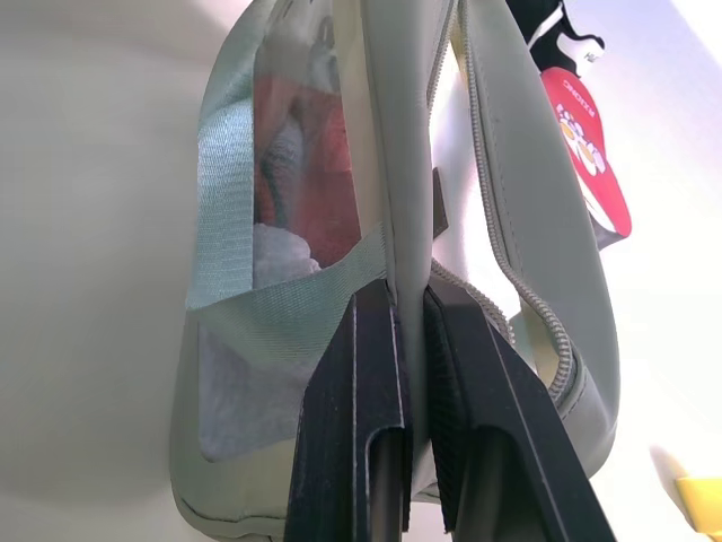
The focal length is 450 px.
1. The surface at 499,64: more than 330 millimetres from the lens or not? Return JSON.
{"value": false}
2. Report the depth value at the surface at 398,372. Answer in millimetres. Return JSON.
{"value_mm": 63}
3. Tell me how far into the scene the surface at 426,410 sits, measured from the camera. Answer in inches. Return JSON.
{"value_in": 2.9}
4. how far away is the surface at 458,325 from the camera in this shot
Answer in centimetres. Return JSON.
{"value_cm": 7.1}
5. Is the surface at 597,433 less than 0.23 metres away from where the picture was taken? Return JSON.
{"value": true}
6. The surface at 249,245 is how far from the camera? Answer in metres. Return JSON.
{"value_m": 0.152}
